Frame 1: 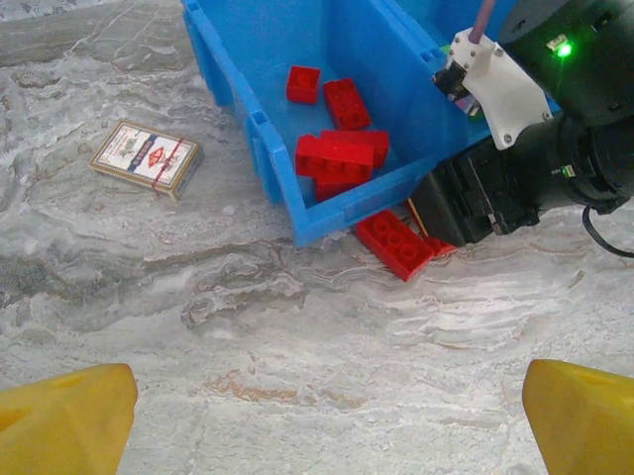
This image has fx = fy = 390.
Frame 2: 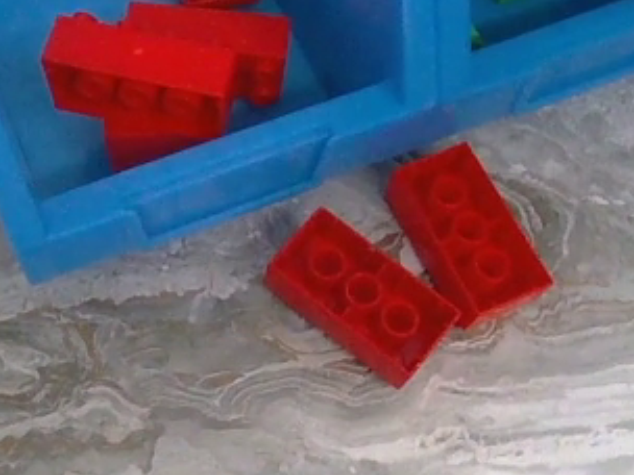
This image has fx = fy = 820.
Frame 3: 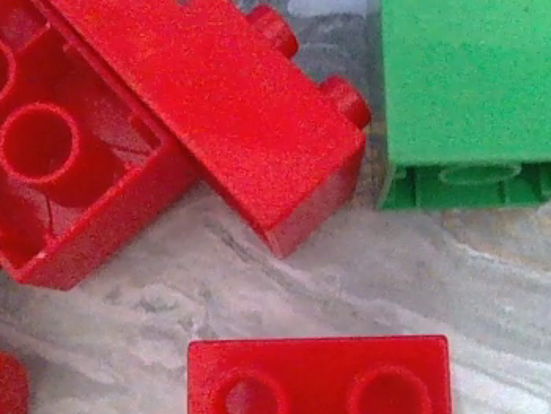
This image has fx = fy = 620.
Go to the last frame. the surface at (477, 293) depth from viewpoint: 10.9 centimetres
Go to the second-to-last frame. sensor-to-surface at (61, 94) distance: 28.4 centimetres
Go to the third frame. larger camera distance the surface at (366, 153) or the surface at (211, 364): the surface at (366, 153)
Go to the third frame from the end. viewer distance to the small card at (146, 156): 36.7 centimetres
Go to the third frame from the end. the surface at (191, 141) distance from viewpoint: 39.9 centimetres
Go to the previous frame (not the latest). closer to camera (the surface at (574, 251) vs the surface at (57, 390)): the surface at (57, 390)
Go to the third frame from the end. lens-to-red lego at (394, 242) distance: 33.4 centimetres
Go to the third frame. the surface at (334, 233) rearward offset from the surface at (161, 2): 2.2 centimetres
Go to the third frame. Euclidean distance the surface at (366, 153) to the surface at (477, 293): 3.3 centimetres
